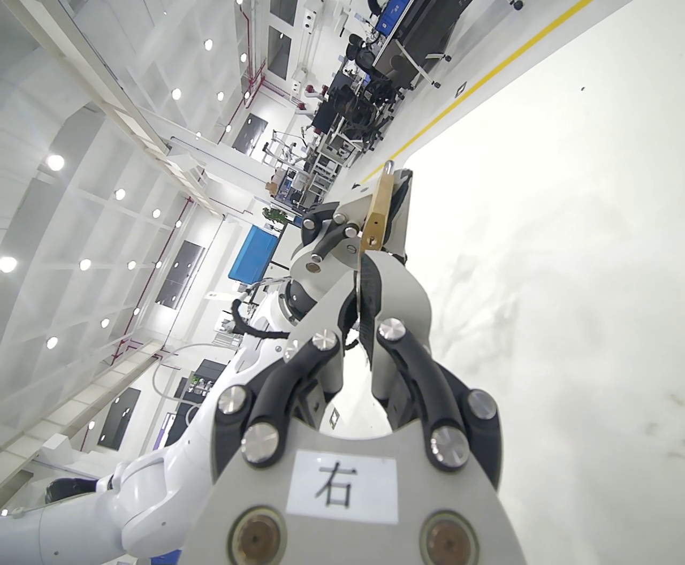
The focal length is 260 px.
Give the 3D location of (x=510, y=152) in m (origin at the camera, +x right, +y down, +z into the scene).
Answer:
(0.204, -0.145, 0.315)

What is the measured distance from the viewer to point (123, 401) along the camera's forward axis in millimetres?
4570

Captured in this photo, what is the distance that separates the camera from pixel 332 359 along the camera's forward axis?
83mm

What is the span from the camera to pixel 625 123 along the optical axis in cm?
19.7

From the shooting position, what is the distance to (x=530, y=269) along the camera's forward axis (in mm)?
237

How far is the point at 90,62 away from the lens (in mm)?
2114

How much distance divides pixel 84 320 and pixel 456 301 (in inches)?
234.03

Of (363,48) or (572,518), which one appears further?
(363,48)

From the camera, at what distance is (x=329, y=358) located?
3.23 inches

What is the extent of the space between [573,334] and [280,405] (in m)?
0.220

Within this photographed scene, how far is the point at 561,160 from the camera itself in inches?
9.67

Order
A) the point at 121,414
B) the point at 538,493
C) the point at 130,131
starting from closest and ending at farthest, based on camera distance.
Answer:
the point at 538,493 < the point at 130,131 < the point at 121,414

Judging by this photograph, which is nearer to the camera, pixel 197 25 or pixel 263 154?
pixel 197 25

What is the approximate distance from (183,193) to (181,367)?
3.840 metres

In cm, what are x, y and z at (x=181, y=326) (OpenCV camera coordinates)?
(-361.7, 125.1, 539.9)

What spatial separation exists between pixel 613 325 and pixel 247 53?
7.095 m

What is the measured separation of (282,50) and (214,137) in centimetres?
237.2

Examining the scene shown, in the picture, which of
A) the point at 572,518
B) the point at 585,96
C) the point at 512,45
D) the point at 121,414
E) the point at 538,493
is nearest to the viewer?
the point at 572,518

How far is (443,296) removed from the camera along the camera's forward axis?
33.2cm

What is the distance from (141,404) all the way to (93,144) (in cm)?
463.1

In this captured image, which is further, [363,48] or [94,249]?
[94,249]

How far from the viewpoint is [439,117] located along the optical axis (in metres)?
2.281

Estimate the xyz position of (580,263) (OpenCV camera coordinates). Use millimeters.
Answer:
(185, -4, 197)
